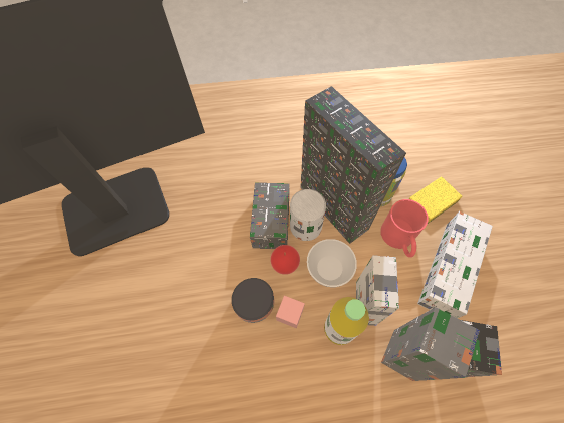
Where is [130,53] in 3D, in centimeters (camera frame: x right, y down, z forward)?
(-23.0, -24.1, 52.6)

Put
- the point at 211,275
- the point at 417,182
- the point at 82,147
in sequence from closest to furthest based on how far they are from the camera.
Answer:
1. the point at 82,147
2. the point at 211,275
3. the point at 417,182

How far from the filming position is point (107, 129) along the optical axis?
2.036 ft

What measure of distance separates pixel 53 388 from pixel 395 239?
2.372 feet

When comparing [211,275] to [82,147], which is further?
[211,275]

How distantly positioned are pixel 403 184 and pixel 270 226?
0.362 meters

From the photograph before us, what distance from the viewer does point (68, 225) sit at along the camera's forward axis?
0.790m

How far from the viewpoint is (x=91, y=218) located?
797 mm

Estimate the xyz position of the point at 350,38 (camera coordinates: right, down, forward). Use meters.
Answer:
(0.495, -1.244, 2.410)

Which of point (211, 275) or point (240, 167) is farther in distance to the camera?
point (240, 167)

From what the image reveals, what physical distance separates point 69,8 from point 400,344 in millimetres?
690

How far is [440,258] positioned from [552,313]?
0.260 metres

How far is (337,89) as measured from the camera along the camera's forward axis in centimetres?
99.0

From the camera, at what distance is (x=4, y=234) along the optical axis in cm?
79.4

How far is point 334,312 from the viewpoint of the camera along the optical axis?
560 millimetres

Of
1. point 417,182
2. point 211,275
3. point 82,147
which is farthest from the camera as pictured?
point 417,182

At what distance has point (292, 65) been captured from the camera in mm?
2286

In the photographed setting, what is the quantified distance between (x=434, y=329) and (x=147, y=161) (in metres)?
0.754

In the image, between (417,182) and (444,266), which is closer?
(444,266)

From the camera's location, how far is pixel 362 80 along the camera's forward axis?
39.59 inches

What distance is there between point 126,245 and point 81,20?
18.17 inches

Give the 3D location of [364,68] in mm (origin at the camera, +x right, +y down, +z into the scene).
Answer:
(561, -966, 2262)

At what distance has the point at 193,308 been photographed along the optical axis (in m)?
0.705
